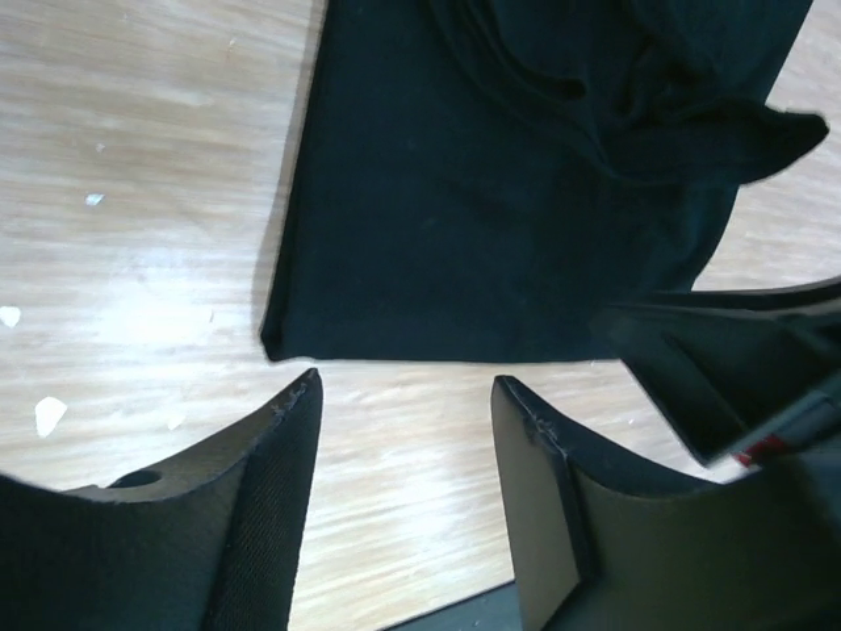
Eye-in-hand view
Operator: With the camera turning leftward, would whatever is at the centre of the current view leave the shot earlier or later than the white fleck near (50, 408)?
Robot: earlier
Operator: Which gripper side, left or right, should face away from the white fleck near (50, 408) for a sideways push, as the camera sees it?
Robot: right
